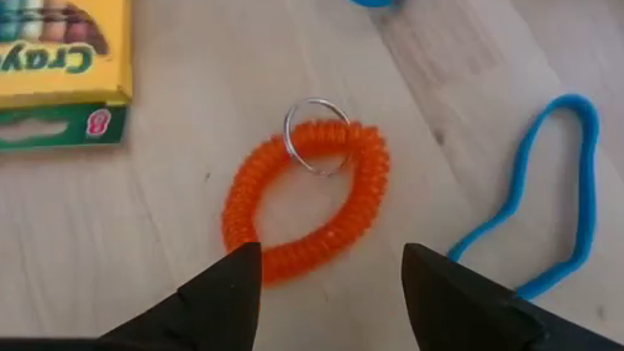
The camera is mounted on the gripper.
The direct distance between the spot at (x=113, y=203) and the crayon box near (x=21, y=51) works out to 5.8cm.
From where the picture was taken, the crayon box near (x=21, y=51) is about 12.7cm away.
The spot at (x=214, y=308) lies at roughly 6.6cm from the camera.
